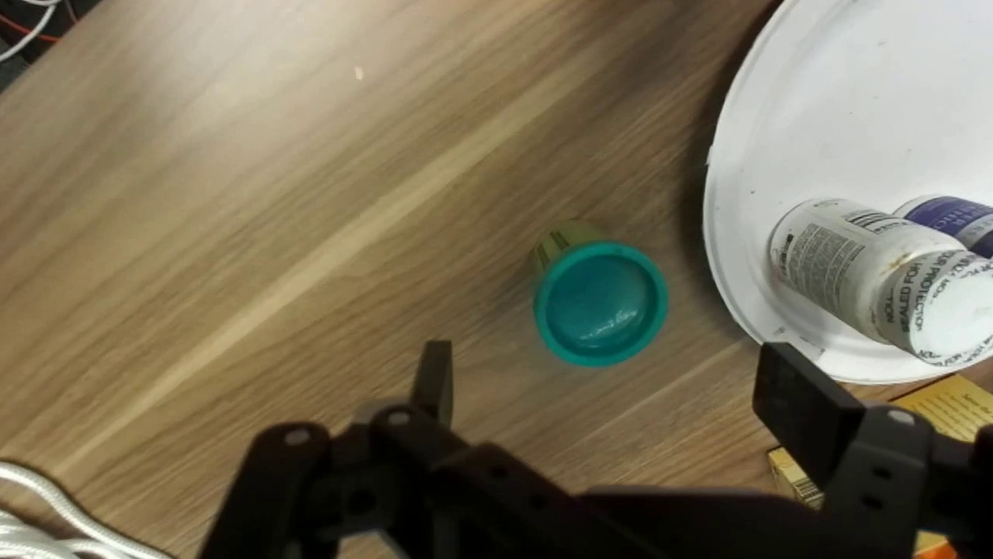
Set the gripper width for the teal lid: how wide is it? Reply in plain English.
It's about 50 mm across.
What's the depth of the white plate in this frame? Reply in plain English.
Depth: 250 mm.
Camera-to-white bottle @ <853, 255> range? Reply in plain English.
It's roughly 221 mm from the lens.
